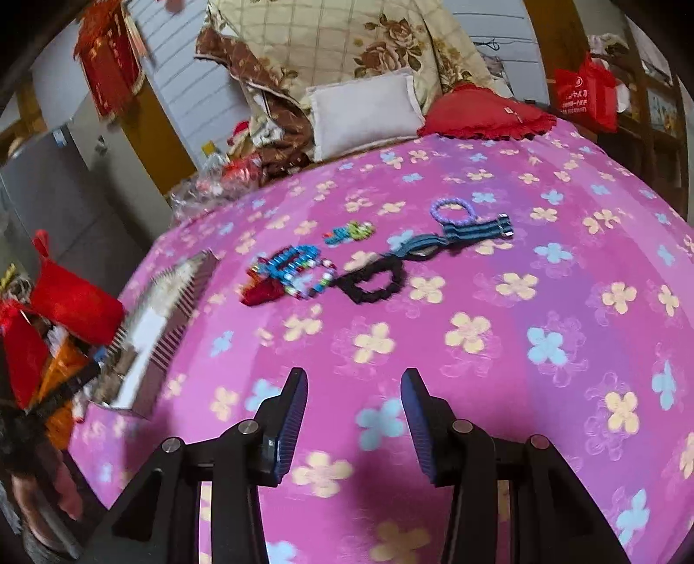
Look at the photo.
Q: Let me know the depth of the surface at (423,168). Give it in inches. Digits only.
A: 18.3
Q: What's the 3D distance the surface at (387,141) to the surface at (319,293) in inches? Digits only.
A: 28.8
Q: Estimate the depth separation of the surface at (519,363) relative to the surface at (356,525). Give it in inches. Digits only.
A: 1.4
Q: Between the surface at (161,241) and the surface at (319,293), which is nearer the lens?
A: surface at (319,293)
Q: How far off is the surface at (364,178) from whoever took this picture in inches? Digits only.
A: 20.0
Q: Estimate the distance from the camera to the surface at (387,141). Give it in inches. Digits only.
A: 30.3
